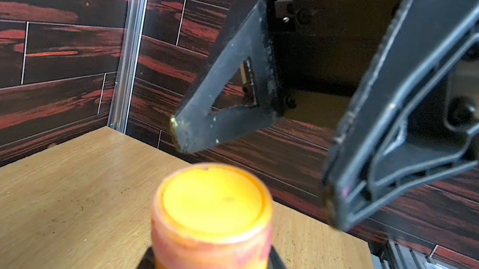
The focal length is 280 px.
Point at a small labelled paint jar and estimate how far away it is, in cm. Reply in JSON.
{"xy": [213, 202], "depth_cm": 7.0}
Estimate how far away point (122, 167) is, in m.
0.61
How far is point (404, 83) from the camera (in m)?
0.08
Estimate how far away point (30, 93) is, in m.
0.53
